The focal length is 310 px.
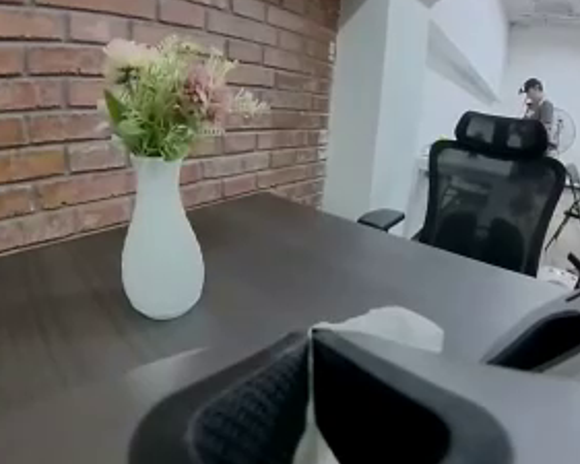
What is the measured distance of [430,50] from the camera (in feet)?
5.36

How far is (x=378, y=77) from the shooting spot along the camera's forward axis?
2.998 feet

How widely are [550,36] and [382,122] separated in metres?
4.96

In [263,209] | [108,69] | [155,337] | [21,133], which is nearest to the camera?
[108,69]

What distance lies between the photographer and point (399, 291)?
47.7 centimetres

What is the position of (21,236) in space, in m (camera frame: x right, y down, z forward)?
(-0.481, 0.023, 0.468)

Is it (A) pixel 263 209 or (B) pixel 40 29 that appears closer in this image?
(B) pixel 40 29

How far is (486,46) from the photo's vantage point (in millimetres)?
2449

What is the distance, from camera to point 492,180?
1.02 m

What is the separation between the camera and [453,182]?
1.12 metres

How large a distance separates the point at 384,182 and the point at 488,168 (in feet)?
1.34

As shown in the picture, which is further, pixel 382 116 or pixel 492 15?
pixel 492 15

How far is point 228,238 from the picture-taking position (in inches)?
23.97

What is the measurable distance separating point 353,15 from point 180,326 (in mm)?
1059

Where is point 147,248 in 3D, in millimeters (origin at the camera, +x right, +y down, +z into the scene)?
(-164, 22, 347)

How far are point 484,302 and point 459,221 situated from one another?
751 mm

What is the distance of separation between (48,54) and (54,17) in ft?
0.22

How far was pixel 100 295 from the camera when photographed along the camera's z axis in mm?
406

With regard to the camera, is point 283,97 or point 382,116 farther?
point 382,116

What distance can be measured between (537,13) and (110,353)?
5.99 m

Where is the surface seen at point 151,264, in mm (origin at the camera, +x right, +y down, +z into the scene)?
(-161, 41, 352)

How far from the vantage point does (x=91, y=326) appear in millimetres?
351

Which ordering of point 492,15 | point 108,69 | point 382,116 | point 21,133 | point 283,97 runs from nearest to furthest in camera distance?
point 108,69
point 21,133
point 283,97
point 382,116
point 492,15
